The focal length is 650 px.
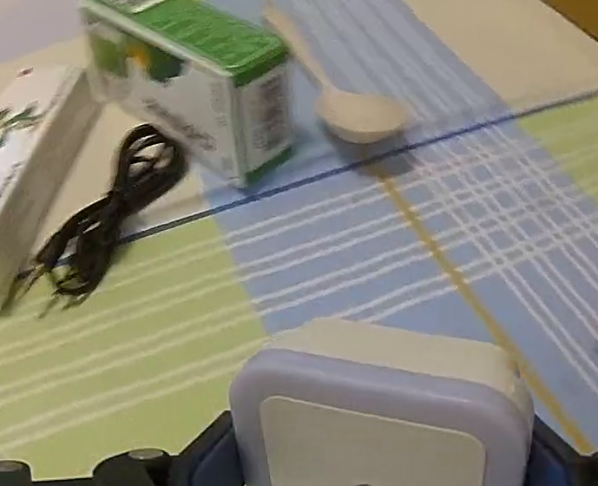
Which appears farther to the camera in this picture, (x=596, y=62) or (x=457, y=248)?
(x=596, y=62)

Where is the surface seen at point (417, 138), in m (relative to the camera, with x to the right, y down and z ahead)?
(0.052, -0.047, 0.283)

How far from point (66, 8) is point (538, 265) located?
335 mm

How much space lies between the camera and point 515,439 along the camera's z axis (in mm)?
107

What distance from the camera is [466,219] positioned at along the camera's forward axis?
0.816 feet

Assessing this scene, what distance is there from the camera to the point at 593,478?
0.094 meters

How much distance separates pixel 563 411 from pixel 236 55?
0.554ft

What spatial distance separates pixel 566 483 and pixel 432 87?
0.782 ft

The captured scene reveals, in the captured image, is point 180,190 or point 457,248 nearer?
point 457,248

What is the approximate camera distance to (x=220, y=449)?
0.126m

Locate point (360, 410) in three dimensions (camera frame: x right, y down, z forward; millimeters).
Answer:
(11, 31, 116)

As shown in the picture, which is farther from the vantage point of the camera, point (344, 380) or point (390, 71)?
point (390, 71)

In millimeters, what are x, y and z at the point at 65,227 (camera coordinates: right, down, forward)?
(-90, -6, 238)

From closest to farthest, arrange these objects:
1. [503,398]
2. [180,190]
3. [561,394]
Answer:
[503,398] < [561,394] < [180,190]

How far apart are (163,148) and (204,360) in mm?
102

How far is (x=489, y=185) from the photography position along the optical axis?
0.260 meters

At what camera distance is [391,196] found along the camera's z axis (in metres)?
0.259

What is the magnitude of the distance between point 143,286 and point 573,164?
188 mm

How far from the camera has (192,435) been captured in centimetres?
19.5

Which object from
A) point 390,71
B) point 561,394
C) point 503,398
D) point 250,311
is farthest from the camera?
point 390,71

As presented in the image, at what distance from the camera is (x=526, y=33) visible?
34.1 centimetres

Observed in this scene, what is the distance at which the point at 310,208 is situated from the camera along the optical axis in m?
0.258

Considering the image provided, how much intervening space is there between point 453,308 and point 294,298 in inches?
2.20
